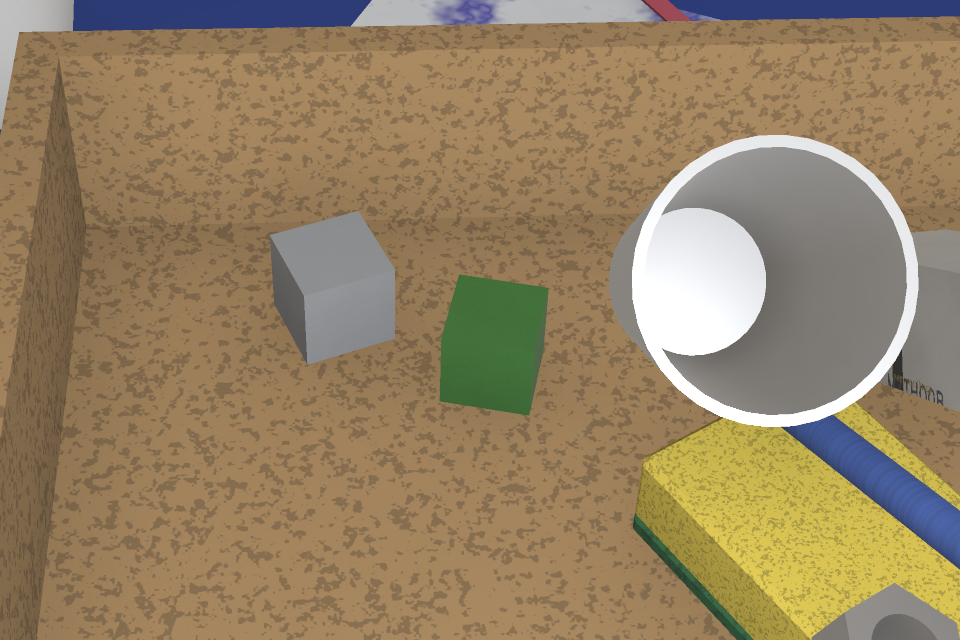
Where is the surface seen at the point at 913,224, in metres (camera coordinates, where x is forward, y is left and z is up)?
(0.624, -0.154, 0.034)

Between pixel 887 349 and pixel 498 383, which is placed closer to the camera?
pixel 887 349

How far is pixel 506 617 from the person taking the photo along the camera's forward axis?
496 millimetres

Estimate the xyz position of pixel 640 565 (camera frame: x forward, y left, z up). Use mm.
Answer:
(511, -47, -71)

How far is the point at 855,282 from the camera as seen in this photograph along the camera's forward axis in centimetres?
47.0

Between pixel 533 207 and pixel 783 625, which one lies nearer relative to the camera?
pixel 783 625

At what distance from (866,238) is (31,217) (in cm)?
23.3

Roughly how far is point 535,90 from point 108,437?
17.8 centimetres

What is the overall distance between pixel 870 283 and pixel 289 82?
20.9 centimetres

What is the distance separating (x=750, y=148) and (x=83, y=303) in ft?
0.81

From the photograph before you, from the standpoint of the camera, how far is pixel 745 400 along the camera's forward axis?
0.46m

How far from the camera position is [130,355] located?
564 millimetres

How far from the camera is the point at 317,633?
0.49 meters

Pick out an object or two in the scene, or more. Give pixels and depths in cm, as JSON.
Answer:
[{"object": "block", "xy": [493, 344], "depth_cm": 53.3}]

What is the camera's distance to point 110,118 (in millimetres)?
575

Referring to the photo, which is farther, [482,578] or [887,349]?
[482,578]

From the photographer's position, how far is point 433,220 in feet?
2.02

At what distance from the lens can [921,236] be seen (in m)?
0.56
